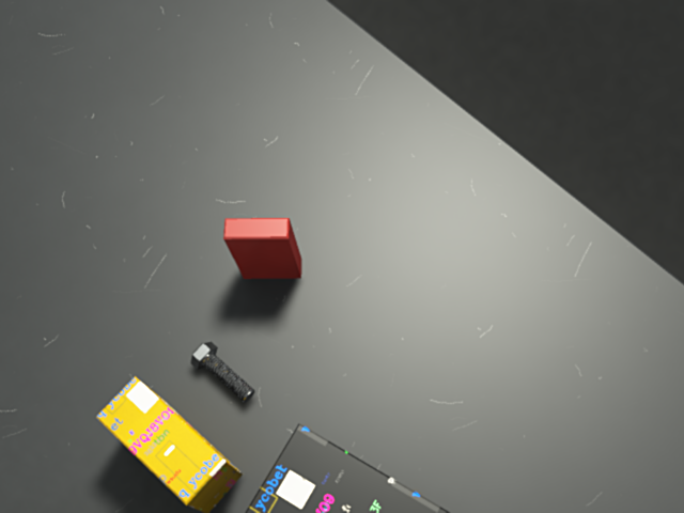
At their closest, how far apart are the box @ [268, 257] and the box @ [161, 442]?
7.1 cm
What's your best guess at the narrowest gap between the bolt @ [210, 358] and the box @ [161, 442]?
2.1 cm
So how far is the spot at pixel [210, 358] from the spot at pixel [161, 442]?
5.9 cm
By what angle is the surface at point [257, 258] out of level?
90 deg
